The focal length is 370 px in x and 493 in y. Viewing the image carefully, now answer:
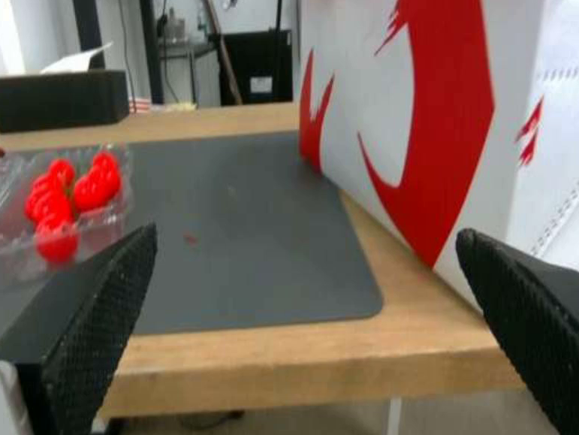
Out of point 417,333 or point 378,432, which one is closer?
point 417,333

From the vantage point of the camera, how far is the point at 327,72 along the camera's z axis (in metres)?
0.33

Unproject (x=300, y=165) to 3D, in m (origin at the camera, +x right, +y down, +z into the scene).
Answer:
(0.012, -0.047, 0.444)

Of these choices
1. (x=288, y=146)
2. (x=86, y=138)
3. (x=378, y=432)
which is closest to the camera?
(x=288, y=146)

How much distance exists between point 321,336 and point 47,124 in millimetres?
717

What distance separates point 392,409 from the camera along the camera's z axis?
1.04 m

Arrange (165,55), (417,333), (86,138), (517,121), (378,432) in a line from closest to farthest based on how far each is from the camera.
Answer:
(517,121), (417,333), (86,138), (378,432), (165,55)

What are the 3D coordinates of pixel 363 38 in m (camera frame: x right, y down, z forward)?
(0.053, -0.096, 0.262)

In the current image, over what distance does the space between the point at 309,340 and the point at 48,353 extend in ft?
0.48

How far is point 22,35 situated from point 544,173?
0.94 meters

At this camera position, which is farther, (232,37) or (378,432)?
(232,37)

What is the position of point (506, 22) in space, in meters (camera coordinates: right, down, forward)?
(0.096, -0.065, 0.164)

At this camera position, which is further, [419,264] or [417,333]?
[419,264]

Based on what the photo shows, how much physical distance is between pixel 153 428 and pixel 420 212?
1.18 meters

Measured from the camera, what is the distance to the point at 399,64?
233 mm

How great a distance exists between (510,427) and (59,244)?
52.22 inches

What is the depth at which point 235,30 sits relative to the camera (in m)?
2.66

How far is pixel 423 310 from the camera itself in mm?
217

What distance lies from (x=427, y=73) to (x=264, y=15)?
2658 millimetres

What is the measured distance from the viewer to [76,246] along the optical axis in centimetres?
26.1

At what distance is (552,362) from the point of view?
3.32 inches

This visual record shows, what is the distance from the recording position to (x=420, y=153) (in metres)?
0.23

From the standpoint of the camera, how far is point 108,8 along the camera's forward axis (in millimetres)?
1005
